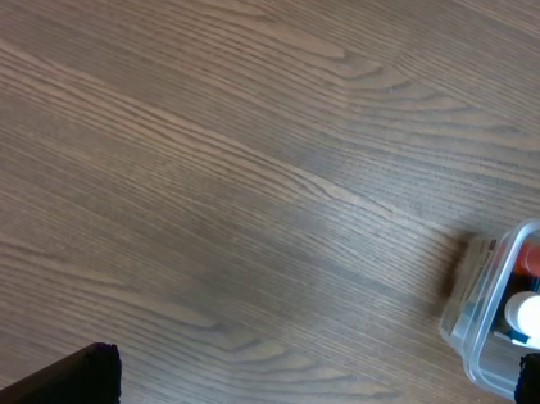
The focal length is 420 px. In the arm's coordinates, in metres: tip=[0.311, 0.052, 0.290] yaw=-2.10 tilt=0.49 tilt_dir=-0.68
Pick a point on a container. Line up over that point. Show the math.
Container: pixel (471, 345)
Going straight down, the gripper lands at: (291, 265)
Gap right in the picture ≈ 0.129 m
Gap up in the picture ≈ -0.051 m
Picture right, in the arm's axes = (cos(yaw), sin(yaw)) = (cos(-2.10), sin(-2.10)) = (-0.505, -0.863)
Picture up, in the arm's axes = (-sin(yaw), cos(yaw)) = (0.863, -0.505)
Move = gap right × picture right + gap up × picture up = 0.129 × (-0.505, -0.863) + (-0.051) × (0.863, -0.505) = (-0.109, -0.086) m
Goal = tip + move = (0.311, 0.052) + (-0.109, -0.086) = (0.202, -0.034) m
Distance to move = √((-0.109)² + (-0.086)²) = 0.139 m
Already lined up (within 0.02 m)? 0.139 ≥ 0.02, so no
